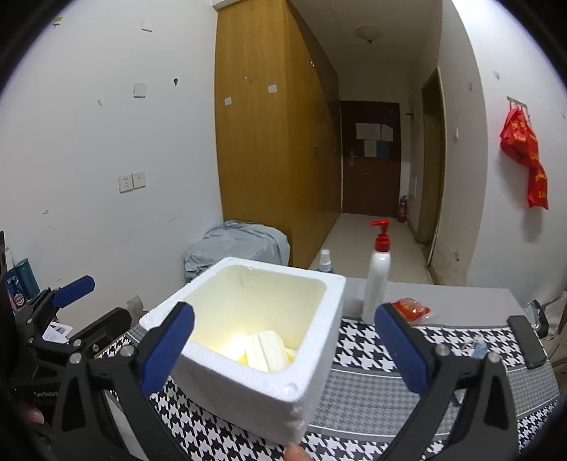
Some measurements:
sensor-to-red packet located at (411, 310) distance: 0.37 m.
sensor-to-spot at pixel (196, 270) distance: 1.28 m.
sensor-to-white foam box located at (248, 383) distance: 0.13 m.
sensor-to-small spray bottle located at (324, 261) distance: 0.41 m.
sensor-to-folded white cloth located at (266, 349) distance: 0.30 m.
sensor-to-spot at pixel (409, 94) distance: 2.44 m.
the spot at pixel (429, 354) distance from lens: 0.06 m.
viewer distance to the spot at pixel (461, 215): 1.20 m.
